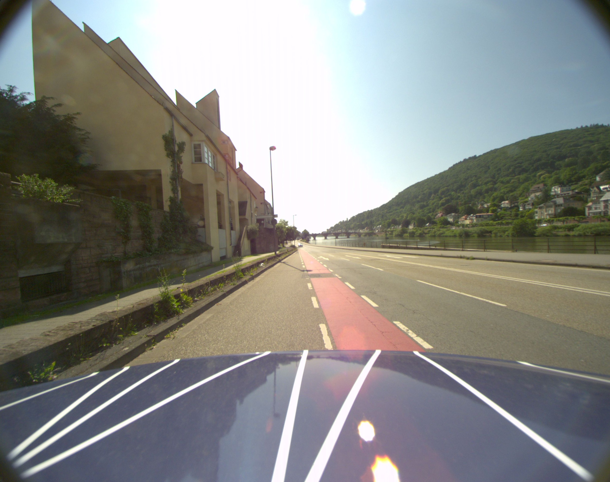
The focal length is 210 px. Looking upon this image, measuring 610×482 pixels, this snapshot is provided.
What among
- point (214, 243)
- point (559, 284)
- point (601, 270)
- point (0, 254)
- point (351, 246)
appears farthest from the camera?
point (351, 246)

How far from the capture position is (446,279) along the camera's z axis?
8411mm

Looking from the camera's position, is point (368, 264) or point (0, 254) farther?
point (368, 264)

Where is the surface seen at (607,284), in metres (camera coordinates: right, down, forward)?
(9.65, 1.33, 6.87)

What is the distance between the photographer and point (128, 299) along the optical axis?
6.27 metres

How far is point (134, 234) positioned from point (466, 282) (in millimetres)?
13069

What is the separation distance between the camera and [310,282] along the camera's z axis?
28.5ft

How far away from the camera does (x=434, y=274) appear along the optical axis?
9.67 metres

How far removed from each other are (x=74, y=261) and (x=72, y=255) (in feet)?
1.26

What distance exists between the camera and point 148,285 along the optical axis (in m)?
8.12

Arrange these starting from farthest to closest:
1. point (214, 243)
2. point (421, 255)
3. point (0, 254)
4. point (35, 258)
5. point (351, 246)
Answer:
point (351, 246)
point (421, 255)
point (214, 243)
point (35, 258)
point (0, 254)

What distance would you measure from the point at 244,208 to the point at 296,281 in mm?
23384

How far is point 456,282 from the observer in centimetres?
782

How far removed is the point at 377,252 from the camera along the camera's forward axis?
28.9 m

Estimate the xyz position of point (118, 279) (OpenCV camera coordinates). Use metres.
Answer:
(-6.04, 1.15, 6.88)

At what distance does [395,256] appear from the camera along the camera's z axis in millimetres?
20717

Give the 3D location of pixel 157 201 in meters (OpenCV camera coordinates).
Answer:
(-10.81, -3.02, 15.59)

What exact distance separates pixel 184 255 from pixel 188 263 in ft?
2.42

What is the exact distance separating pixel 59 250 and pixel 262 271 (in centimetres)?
740

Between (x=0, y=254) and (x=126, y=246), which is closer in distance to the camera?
(x=0, y=254)

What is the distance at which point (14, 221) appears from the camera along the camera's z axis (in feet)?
15.3

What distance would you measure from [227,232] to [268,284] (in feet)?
40.8

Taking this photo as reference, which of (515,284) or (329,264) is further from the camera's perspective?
(329,264)
